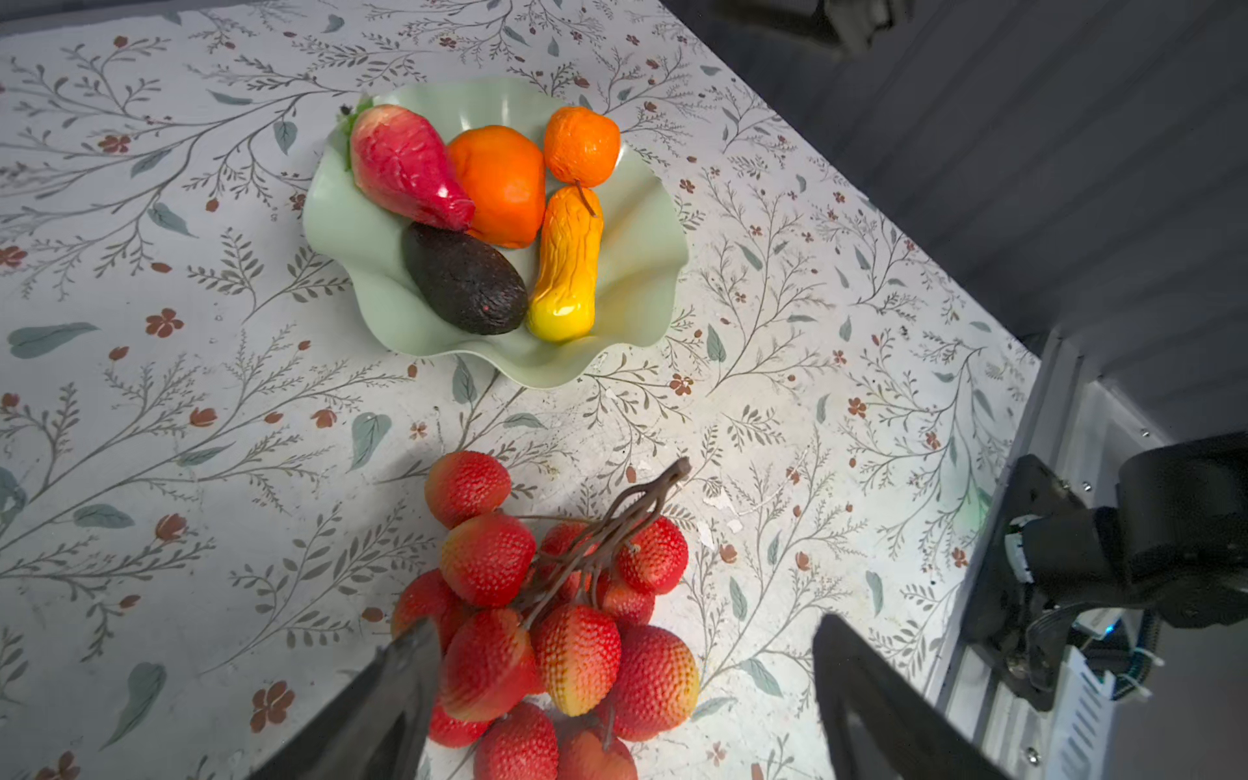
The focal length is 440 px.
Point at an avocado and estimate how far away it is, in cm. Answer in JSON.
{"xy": [465, 277], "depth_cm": 25.4}
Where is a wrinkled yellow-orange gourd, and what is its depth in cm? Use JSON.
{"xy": [561, 307], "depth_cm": 27.4}
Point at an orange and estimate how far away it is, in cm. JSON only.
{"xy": [496, 158], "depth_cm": 27.5}
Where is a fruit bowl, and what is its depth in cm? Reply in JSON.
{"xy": [353, 231], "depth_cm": 24.7}
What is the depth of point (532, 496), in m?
0.266
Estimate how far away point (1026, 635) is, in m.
0.316
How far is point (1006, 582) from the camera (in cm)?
34.0
